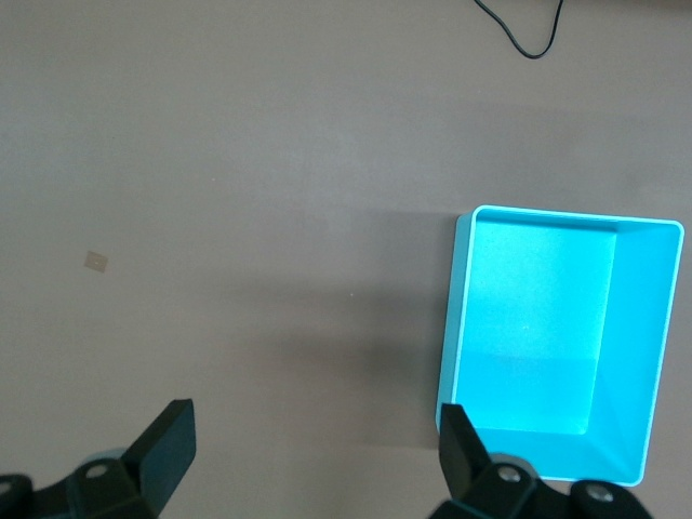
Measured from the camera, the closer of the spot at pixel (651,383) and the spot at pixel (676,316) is the spot at pixel (651,383).
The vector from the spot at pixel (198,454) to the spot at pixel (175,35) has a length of 58.0cm.
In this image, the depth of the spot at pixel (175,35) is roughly 54.3cm.
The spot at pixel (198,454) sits 60.3cm from the camera.
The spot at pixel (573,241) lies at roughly 57.0cm from the camera.
